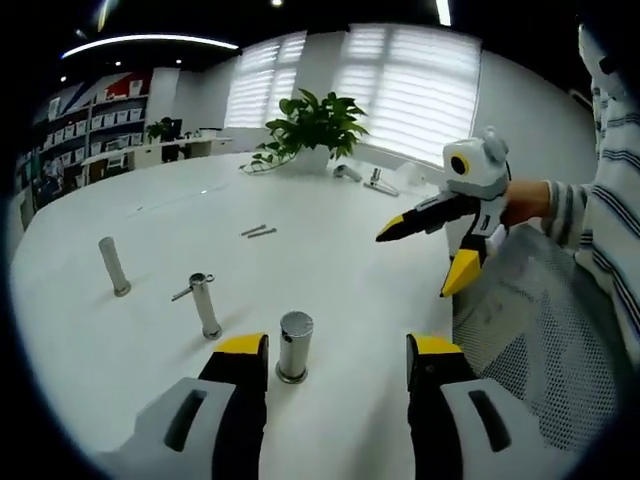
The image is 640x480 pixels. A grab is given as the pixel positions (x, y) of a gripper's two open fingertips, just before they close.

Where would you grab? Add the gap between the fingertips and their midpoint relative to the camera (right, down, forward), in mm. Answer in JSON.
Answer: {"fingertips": [[184, 301], [223, 319]], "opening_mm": 41, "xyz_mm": [-103, 51, 137]}

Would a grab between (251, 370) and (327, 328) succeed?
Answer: Yes

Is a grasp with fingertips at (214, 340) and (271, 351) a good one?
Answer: No

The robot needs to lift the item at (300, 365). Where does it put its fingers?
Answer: [[264, 345], [323, 354]]

